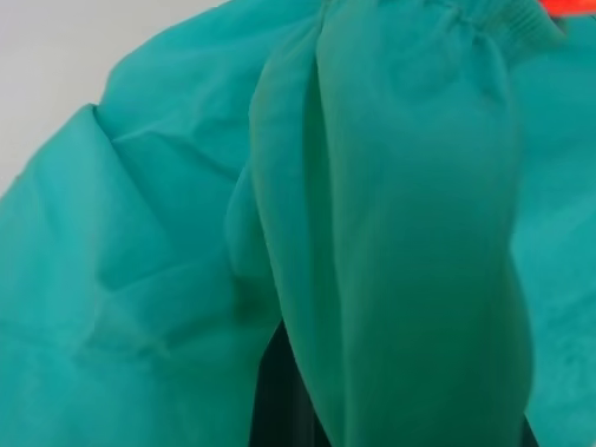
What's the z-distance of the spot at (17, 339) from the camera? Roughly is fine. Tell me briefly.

The spot at (17, 339) sits about 14 centimeters away.

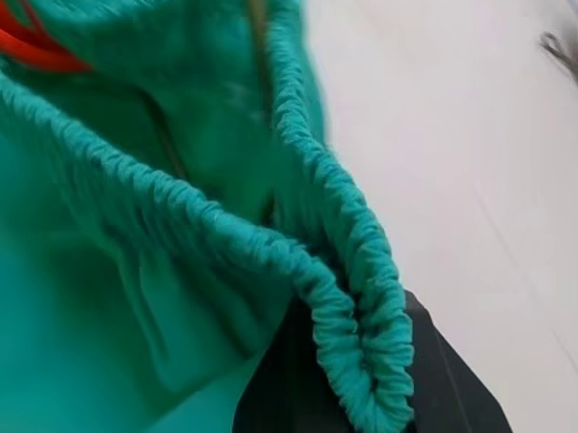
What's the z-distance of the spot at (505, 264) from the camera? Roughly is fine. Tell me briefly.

The spot at (505, 264) sits about 30 centimeters away.

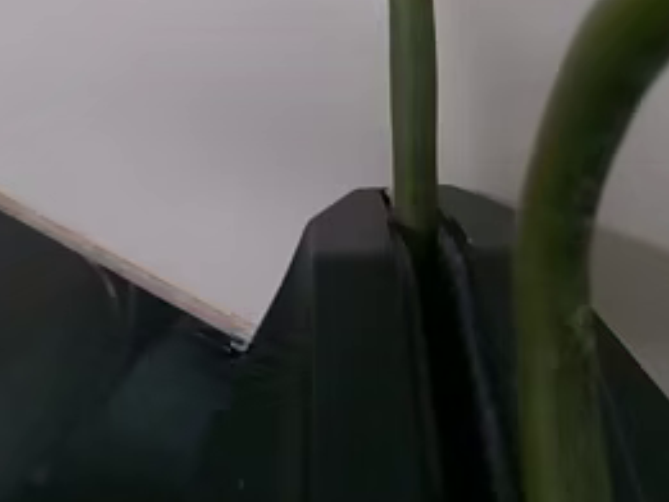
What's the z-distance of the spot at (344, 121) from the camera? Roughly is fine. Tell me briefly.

The spot at (344, 121) sits about 11 centimeters away.

